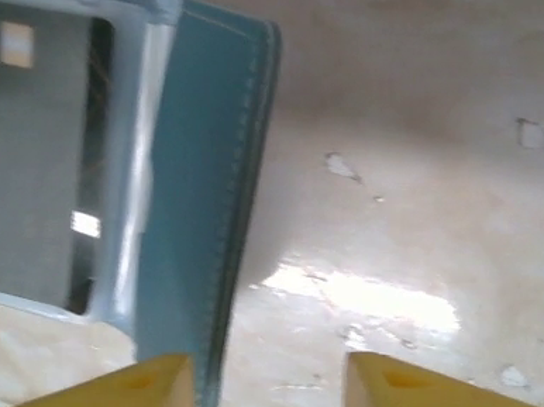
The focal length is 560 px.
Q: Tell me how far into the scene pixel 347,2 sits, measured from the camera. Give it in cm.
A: 14.2
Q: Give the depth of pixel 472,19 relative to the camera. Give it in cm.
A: 13.9
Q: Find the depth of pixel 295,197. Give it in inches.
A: 6.3
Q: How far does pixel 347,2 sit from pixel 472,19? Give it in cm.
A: 3.2
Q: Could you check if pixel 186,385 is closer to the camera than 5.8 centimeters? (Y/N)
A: N
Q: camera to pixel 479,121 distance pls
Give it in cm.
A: 14.6
